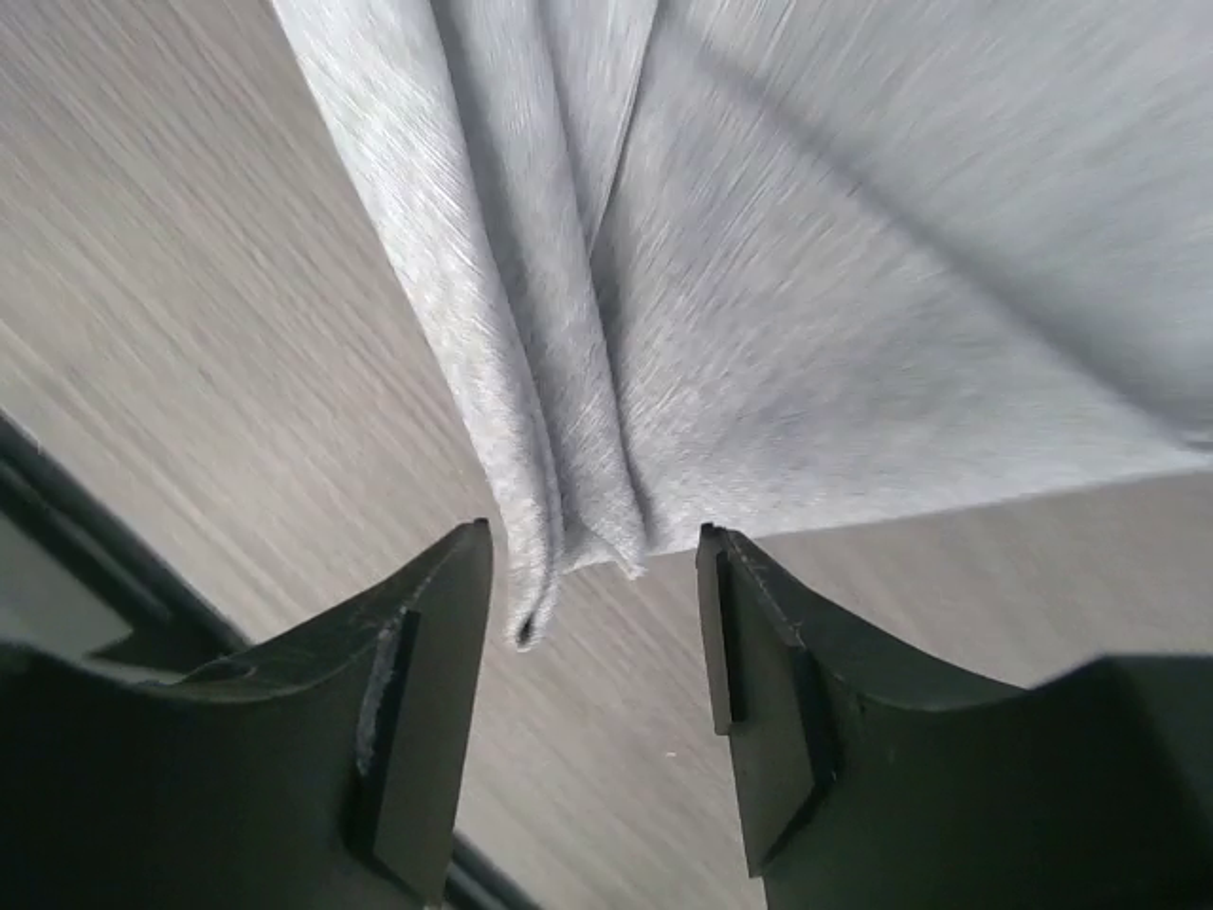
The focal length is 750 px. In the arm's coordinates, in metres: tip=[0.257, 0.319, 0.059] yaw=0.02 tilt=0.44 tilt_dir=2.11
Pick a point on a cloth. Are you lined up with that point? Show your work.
Cloth: pixel (772, 266)
Spot straight below the gripper: (639, 441)
Error right in the picture ≈ 0.028 m
Error up in the picture ≈ 0.046 m
Picture right, in the arm's axes = (cos(yaw), sin(yaw)) = (cos(0.02), sin(0.02)) = (1.000, 0.020)
Picture up, in the arm's axes = (-sin(yaw), cos(yaw)) = (-0.020, 1.000)
Move = error right × picture right + error up × picture up = 0.028 × (1.000, 0.020) + 0.046 × (-0.020, 1.000) = (0.027, 0.047) m
Goal = tip + move = (0.257, 0.319) + (0.027, 0.047) = (0.284, 0.366) m
Length of the move = √(0.027² + 0.047²) = 0.054 m
Lined up (within 0.02 m)? 0.054 ≥ 0.02, so no
